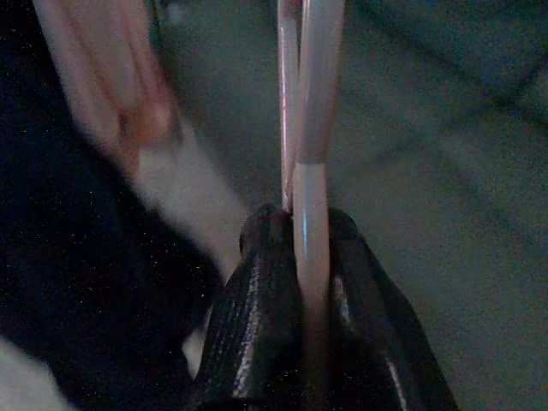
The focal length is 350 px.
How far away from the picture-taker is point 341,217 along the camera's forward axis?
78mm

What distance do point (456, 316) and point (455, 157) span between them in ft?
0.912

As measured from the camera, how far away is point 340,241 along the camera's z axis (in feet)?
0.231

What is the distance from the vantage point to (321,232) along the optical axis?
0.224 feet

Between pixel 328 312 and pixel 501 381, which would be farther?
pixel 501 381

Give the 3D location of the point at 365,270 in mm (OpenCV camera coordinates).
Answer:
(17, 13, 64)

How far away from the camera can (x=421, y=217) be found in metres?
0.460

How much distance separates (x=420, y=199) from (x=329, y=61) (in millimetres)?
457

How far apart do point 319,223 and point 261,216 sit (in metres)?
0.015

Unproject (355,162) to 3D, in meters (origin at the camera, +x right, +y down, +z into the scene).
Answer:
(0.119, -0.060, 0.502)

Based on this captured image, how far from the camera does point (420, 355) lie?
56 mm

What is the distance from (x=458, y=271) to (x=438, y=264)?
0.078 feet

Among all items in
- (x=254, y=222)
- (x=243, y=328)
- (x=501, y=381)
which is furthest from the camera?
(x=501, y=381)

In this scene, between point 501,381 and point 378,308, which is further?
point 501,381

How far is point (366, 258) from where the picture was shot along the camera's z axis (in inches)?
2.64

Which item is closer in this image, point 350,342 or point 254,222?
point 350,342

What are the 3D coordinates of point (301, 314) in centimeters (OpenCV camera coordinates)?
(0.5, 2.0, 6.3)

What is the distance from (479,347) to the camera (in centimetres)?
37.2

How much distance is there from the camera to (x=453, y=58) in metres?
0.784

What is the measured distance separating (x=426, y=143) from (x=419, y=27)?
0.398 metres

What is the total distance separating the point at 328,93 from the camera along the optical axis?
6.7 cm

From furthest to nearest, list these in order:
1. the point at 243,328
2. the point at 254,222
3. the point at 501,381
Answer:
the point at 501,381, the point at 254,222, the point at 243,328
